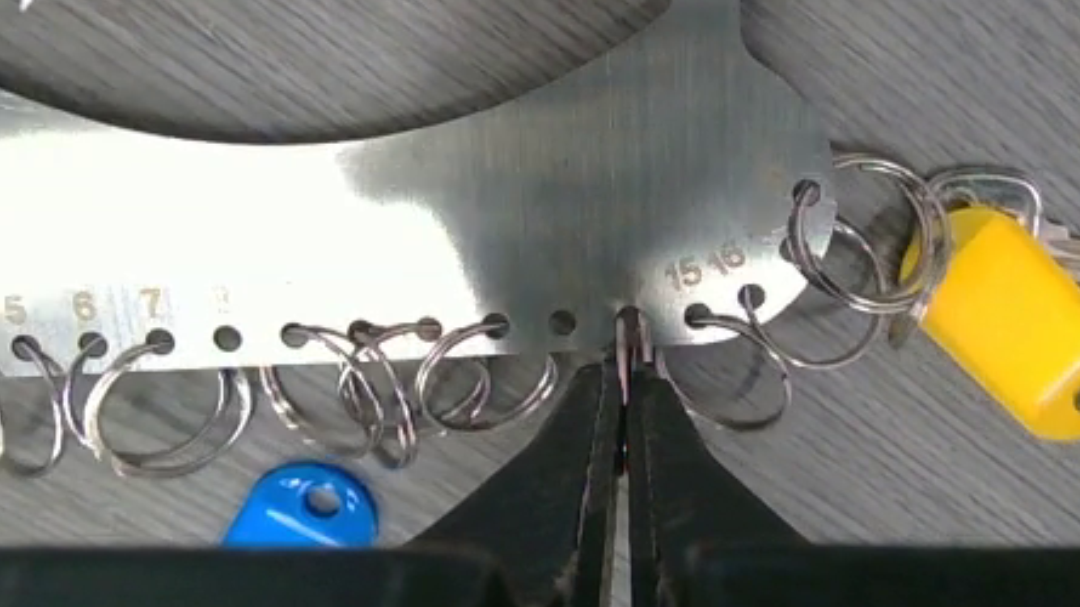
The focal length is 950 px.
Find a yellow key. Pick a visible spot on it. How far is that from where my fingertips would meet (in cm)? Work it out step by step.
Where the fingertips would meet: at (621, 398), depth ≈ 14.9 cm
Yellow key: at (1010, 314), depth ≈ 14.8 cm
Forward = object depth − fingertip depth = 14.8 − 14.9 = -0.1 cm
Right of the fingertips ≈ 6.1 cm
Down from the fingertips ≈ -1.3 cm
Distance = √(forward² + right² + down²) = √((-0.1)² + 6.1² + (-1.3)²) = 6.2 cm
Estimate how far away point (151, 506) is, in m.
0.160
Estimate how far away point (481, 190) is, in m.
0.142
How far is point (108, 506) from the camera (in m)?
0.159
